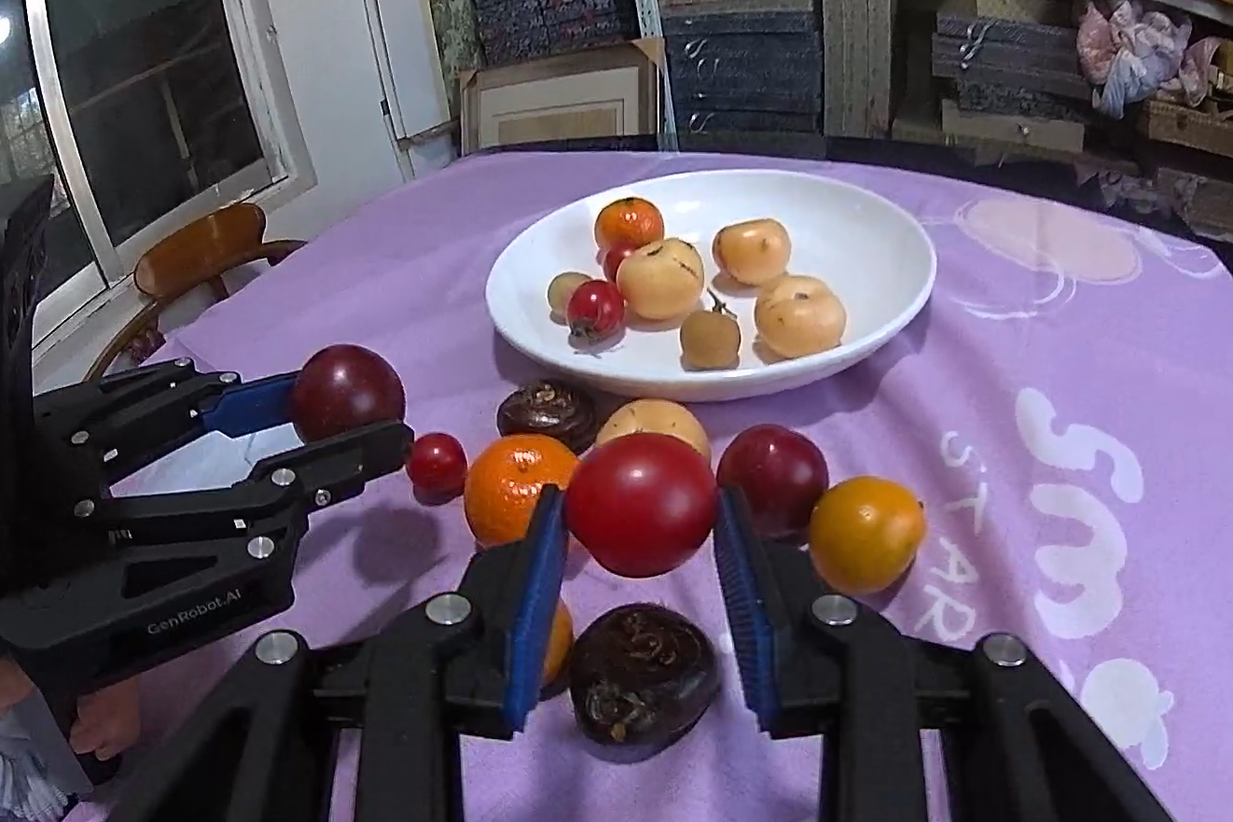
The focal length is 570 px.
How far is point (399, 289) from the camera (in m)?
0.41
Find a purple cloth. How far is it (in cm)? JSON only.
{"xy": [1115, 452], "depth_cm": 18.9}
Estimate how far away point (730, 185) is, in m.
0.41
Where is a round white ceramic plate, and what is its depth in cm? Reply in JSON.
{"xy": [857, 241], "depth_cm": 34.3}
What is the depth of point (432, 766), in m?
0.05
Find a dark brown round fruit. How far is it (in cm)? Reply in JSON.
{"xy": [644, 670], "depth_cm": 14.3}
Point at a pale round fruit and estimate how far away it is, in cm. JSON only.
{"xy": [644, 413], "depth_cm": 21.7}
